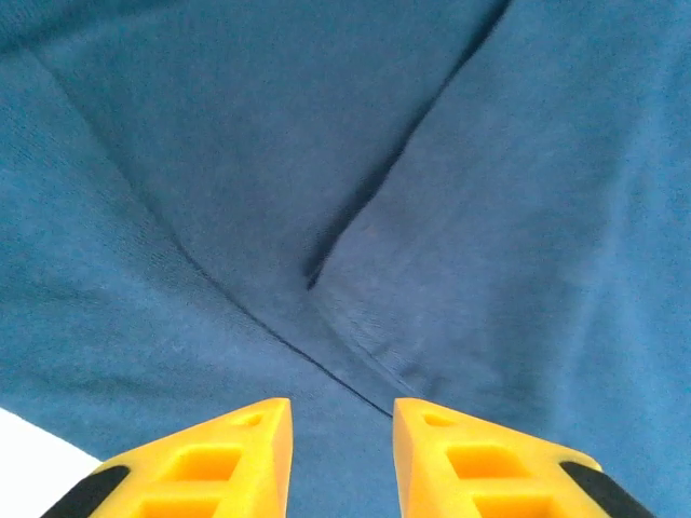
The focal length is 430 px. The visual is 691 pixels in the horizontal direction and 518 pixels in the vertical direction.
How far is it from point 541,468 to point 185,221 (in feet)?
0.325

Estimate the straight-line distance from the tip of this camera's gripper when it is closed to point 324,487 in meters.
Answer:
0.084

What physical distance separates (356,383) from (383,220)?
5.8cm

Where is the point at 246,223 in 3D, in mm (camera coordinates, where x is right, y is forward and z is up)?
(-26, 120, 10)

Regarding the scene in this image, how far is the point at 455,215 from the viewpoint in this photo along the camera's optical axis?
0.133 m

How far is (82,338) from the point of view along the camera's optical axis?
120mm

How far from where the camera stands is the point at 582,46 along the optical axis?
12.3 cm

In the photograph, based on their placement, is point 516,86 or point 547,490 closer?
point 547,490

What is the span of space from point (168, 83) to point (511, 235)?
0.365 feet

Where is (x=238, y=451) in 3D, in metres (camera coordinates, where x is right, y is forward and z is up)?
(-0.017, 0.069, -0.031)

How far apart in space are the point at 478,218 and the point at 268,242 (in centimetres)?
6.7

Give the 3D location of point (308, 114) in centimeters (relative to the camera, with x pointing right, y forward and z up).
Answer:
(-0.8, 11.4, 3.9)

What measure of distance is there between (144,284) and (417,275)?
0.082 meters

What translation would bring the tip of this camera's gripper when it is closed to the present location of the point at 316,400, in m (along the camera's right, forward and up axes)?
(-0.008, 0.053, -0.013)

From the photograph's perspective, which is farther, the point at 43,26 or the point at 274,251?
the point at 274,251

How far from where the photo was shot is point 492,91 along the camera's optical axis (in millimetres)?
122

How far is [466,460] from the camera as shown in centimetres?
7.1

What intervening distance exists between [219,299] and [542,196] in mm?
108

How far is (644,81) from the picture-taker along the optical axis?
131mm

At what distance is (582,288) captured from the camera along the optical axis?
0.155 m

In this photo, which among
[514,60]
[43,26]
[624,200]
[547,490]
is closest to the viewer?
[547,490]

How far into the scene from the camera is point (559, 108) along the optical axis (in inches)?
5.06

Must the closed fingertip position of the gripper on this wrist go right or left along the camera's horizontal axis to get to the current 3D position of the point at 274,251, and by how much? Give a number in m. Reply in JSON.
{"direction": "left", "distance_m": 0.020}

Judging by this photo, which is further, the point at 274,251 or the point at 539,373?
the point at 539,373

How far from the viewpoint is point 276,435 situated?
2.94 inches

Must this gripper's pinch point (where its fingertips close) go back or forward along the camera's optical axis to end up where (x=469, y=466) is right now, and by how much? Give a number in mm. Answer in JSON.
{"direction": "back", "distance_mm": 21}

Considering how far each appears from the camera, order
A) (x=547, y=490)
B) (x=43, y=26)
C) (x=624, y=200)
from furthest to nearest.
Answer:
(x=624, y=200)
(x=43, y=26)
(x=547, y=490)
